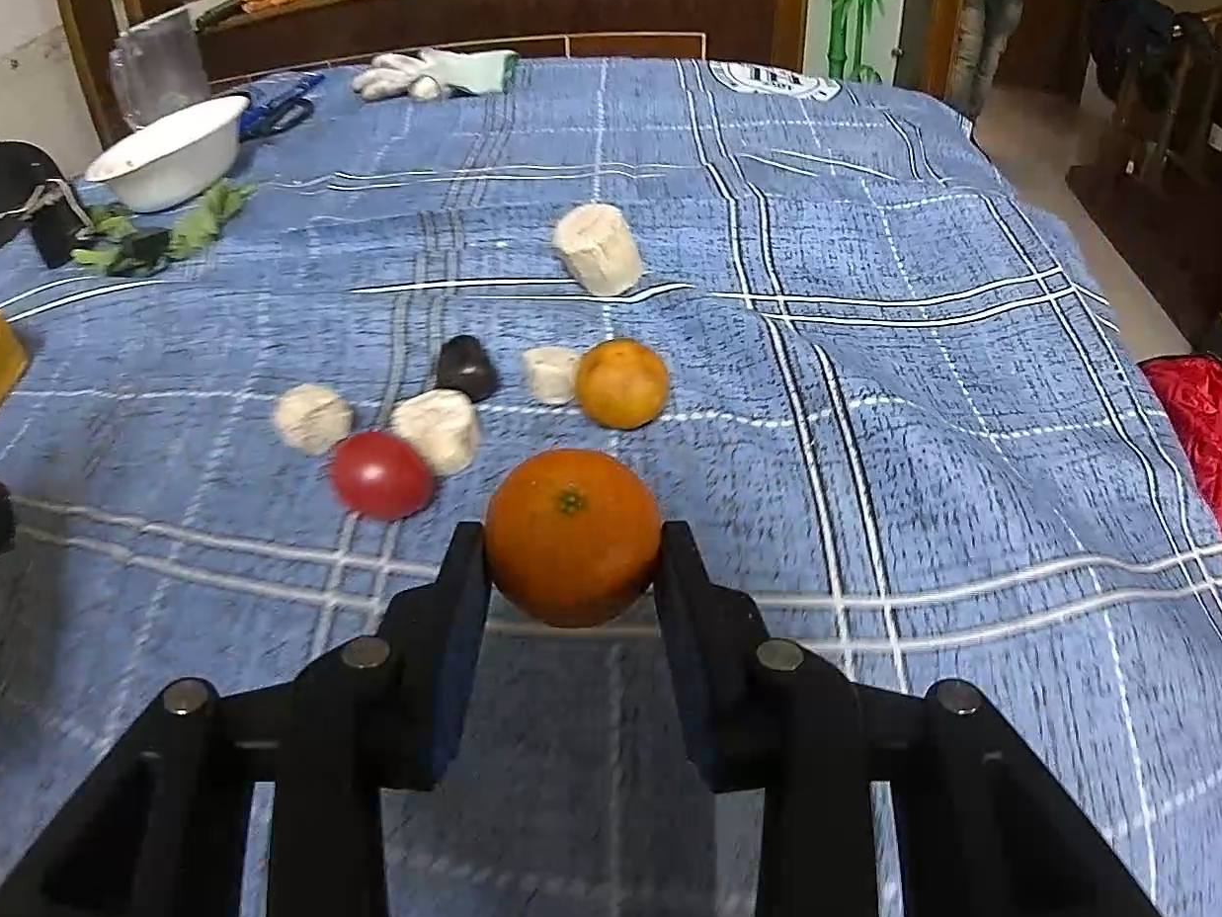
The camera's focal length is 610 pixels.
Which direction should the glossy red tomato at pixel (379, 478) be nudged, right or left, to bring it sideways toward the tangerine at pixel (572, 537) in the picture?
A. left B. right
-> B
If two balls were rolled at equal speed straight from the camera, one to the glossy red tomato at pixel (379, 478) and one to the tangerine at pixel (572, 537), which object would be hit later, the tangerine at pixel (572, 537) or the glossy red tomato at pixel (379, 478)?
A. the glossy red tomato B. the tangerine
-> A
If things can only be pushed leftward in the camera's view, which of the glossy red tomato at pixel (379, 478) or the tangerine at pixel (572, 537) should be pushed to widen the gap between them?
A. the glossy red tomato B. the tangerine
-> A
